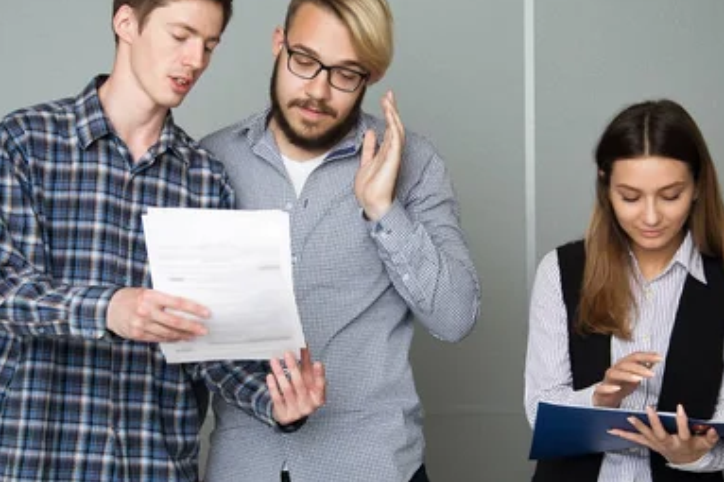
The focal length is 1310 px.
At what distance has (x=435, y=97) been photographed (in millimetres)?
4175

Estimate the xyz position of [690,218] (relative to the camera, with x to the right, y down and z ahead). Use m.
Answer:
(0.66, -0.04, 2.63)

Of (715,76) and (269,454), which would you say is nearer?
(269,454)

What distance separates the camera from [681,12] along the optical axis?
13.9 ft

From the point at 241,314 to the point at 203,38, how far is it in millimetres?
567

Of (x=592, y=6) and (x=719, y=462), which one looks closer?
(x=719, y=462)

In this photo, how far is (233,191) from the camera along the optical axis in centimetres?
262

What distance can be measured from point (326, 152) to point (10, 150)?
0.64 m

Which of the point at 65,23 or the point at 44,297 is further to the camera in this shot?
the point at 65,23

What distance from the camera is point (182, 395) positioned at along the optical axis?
2.48 m

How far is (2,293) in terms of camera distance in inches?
88.8

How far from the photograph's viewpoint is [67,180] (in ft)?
7.87

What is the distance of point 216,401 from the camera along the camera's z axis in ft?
8.84

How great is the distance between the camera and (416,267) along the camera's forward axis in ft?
8.27

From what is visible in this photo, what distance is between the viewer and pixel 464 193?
4.19 m

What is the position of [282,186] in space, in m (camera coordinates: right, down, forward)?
(-0.16, -0.11, 2.67)

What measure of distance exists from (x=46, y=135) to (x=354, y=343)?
0.72 metres

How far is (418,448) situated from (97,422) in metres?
0.66

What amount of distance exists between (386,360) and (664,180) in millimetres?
645

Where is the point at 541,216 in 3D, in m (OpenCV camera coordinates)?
(0.57, -0.08, 4.21)

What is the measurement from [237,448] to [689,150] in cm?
107
